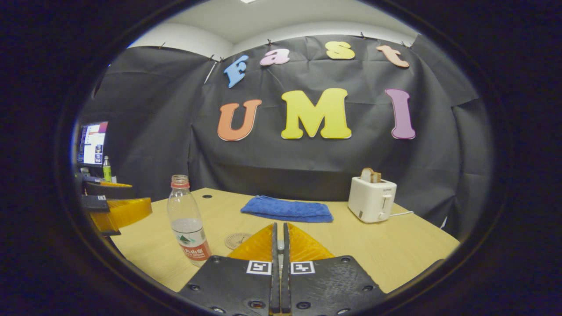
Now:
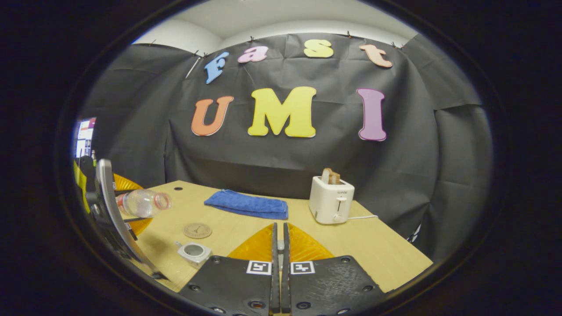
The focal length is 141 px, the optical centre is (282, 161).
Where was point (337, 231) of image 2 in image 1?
[381, 228]
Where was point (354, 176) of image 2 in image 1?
[389, 174]
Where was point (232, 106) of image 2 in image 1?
[261, 110]
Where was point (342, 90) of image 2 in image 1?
[370, 90]
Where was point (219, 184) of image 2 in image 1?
[252, 190]
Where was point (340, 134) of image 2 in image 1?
[374, 134]
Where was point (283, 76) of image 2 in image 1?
[311, 78]
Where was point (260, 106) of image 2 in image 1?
[292, 109]
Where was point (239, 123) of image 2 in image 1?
[270, 126]
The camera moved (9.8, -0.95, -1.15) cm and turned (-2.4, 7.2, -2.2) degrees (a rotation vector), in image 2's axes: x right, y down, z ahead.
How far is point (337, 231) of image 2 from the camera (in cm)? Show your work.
In image 1: (381, 228)
Lens distortion: too large to triangulate
Depth ~ 38.7 cm
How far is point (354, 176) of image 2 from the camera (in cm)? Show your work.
In image 1: (389, 174)
Lens distortion: too large to triangulate
Depth ~ 60.8 cm
